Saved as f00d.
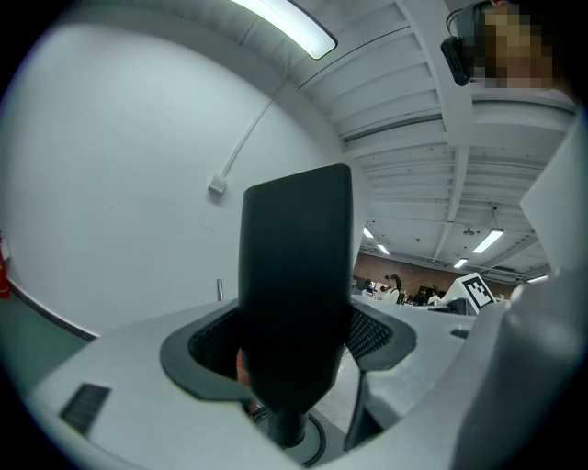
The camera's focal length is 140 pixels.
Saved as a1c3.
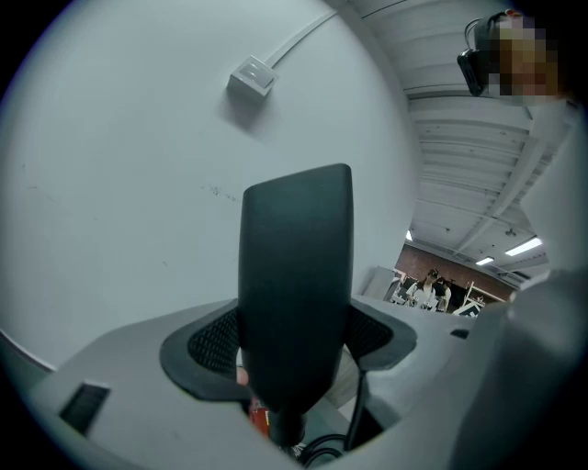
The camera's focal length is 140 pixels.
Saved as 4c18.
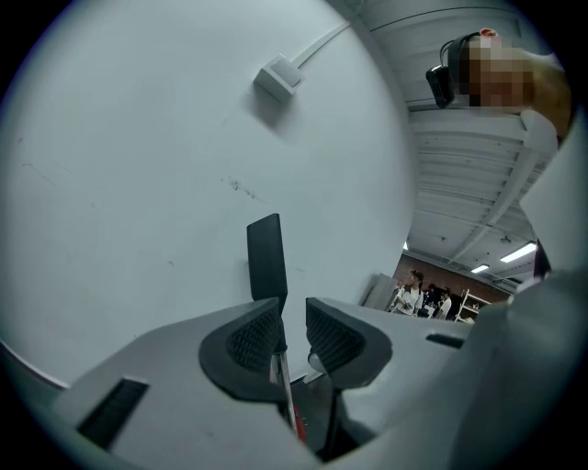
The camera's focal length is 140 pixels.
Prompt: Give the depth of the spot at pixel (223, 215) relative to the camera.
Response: About 25.4cm

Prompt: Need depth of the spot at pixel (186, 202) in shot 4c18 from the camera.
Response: About 20.6cm

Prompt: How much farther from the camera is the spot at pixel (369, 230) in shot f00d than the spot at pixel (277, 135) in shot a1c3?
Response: 354.7cm

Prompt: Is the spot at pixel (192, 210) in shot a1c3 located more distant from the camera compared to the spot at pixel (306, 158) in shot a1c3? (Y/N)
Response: N

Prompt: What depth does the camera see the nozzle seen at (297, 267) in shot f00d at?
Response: About 8.6cm

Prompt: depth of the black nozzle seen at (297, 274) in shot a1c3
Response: About 8.4cm

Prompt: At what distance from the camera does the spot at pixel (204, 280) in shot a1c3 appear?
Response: About 29.8cm

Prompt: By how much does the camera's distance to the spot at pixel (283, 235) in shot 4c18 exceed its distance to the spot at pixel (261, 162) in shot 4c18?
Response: About 8.5cm

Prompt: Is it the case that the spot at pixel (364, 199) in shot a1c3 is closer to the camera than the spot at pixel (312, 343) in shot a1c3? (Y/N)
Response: N

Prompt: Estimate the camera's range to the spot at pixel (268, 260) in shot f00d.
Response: About 9.0cm

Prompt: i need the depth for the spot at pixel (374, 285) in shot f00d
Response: About 490.7cm

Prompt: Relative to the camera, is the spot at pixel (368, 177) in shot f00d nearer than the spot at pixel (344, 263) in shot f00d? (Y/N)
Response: N

